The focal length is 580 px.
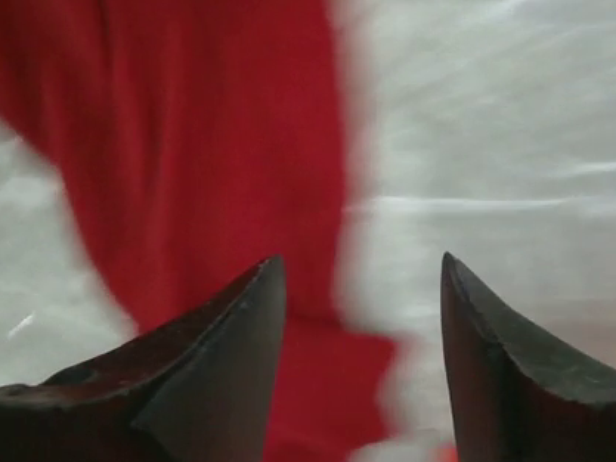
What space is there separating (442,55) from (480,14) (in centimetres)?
3.2

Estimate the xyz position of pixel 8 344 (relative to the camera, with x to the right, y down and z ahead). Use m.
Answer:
(-0.176, 0.067, 0.370)

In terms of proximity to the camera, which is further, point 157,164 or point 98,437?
point 157,164

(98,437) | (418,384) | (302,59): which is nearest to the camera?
(98,437)

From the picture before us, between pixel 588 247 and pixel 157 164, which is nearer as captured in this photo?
pixel 157 164

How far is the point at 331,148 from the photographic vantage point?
334 mm

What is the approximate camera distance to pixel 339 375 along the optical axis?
0.378 meters

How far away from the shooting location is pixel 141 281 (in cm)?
35.7

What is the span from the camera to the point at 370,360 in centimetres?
37.9

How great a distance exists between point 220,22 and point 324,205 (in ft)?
0.380

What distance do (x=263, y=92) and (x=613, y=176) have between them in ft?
0.735

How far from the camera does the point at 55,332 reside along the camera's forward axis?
36.9cm

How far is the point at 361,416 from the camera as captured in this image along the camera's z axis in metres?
0.389

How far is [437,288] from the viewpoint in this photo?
367 millimetres

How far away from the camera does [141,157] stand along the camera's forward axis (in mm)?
332

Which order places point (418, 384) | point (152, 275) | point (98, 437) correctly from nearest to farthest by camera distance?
point (98, 437)
point (152, 275)
point (418, 384)

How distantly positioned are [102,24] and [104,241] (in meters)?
0.120

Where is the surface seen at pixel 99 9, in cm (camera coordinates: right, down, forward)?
(-10.7, -11.5, 30.8)

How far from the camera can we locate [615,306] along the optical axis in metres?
0.376

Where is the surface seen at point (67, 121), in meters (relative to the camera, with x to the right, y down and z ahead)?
(-0.129, -0.059, 0.327)

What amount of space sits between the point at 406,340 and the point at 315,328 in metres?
0.061

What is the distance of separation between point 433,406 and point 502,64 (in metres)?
0.229

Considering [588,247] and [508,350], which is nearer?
[508,350]
